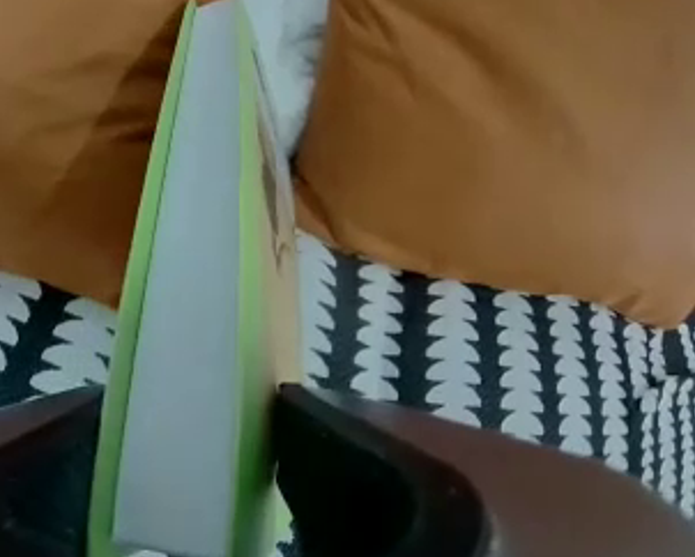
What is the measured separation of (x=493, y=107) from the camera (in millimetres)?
228

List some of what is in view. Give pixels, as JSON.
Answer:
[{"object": "book", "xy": [192, 295]}]

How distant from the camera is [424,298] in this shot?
12.01 inches

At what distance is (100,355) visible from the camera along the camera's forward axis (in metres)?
0.175

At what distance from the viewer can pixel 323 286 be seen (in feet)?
0.881

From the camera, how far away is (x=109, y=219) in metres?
0.160

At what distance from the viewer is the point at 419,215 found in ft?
0.863

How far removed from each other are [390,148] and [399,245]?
7.4 centimetres

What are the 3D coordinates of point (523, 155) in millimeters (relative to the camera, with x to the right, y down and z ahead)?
(126, -79, 242)

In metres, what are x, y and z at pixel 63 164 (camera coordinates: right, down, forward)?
(-0.146, -0.058, 0.134)

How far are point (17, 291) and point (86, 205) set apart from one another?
3.42 inches

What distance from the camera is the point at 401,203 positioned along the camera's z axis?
0.851ft

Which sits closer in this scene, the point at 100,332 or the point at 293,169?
the point at 100,332

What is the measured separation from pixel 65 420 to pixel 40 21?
0.646 feet

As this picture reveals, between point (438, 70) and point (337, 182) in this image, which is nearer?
point (438, 70)

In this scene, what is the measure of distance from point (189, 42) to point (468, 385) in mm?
291

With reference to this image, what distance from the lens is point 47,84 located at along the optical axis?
0.370 feet

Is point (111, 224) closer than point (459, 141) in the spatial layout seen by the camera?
Yes
